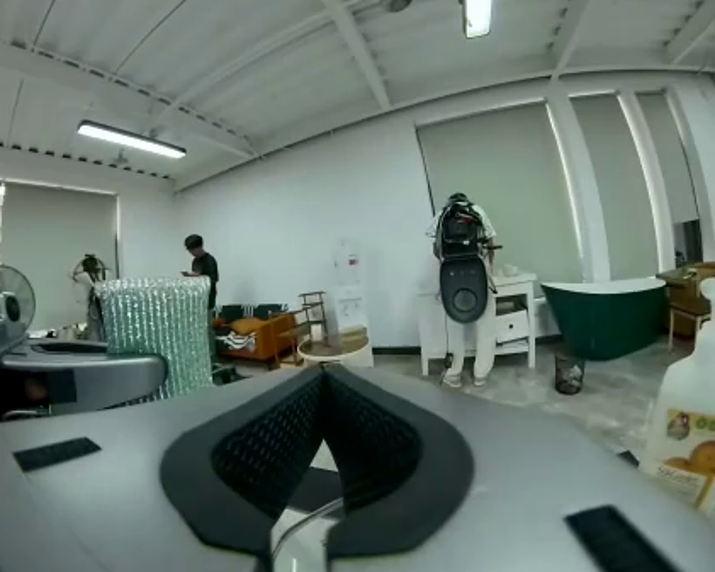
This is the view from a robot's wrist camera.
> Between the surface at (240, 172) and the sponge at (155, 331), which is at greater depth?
That's the surface at (240, 172).
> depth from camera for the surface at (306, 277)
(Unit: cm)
298.6 centimeters, roughly.
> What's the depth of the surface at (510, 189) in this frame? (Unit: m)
Depth: 2.340 meters.
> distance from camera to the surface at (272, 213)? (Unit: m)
Estimated at 3.014 meters.
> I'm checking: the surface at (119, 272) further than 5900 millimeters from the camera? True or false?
false
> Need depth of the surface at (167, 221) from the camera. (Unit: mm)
Close to 3412 millimeters.
